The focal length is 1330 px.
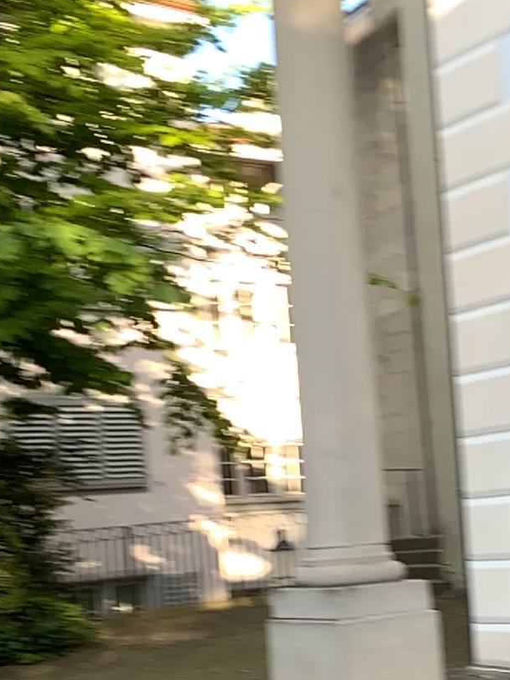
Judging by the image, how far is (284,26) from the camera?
15.3ft

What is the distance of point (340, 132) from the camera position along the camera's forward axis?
180 inches

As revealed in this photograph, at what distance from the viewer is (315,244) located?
452cm

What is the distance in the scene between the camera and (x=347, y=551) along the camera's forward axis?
434cm

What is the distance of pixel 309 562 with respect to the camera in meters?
4.35

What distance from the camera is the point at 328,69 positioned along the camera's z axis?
456 cm

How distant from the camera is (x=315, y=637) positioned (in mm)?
4190

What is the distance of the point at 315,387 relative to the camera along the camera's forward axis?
4.47m

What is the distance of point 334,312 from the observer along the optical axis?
4.47 meters
